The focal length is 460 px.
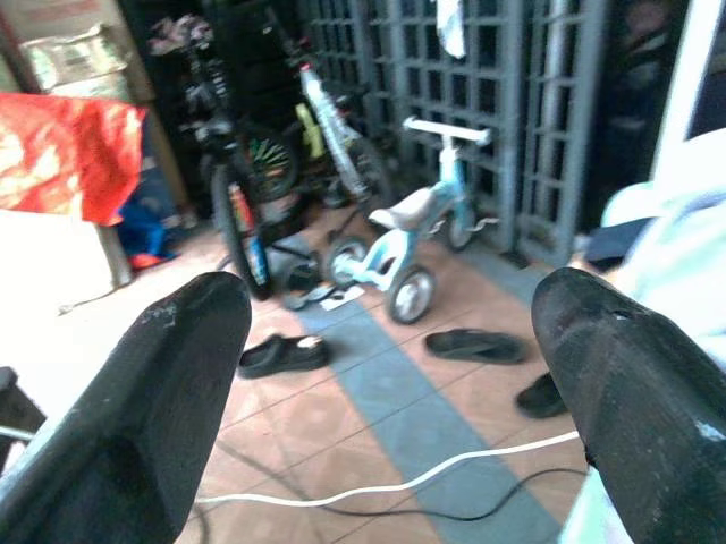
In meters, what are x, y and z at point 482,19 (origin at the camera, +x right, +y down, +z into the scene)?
(0.304, -0.671, 1.229)

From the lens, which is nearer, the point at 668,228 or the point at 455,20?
the point at 668,228

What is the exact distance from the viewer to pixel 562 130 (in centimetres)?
118.0

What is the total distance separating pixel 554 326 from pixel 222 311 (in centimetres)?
6.4

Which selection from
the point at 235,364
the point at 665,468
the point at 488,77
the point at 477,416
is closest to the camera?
the point at 665,468

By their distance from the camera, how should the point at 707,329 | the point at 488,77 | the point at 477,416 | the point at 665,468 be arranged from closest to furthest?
the point at 665,468
the point at 707,329
the point at 477,416
the point at 488,77

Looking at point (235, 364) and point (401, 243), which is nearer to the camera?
point (235, 364)

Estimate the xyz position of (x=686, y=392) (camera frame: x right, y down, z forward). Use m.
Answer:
(0.041, 0.016, 0.060)

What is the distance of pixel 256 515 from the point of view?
90.8 centimetres

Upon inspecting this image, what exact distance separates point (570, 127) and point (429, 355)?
2.188 feet

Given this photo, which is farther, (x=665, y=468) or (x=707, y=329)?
(x=707, y=329)

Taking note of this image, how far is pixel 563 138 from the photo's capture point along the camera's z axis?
1163mm

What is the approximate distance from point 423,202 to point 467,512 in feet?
2.626

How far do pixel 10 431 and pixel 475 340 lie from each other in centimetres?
91.8

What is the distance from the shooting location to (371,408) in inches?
42.10

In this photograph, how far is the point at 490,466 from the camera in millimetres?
918

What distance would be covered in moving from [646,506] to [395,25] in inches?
68.28

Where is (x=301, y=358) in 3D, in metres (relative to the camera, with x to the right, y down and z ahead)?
(-0.174, 0.228, 1.180)

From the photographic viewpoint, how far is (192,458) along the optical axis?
7.1 centimetres

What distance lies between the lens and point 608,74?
110.6cm

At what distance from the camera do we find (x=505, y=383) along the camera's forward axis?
1.065 metres

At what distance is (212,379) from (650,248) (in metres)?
0.303

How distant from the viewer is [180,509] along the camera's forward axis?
69 millimetres
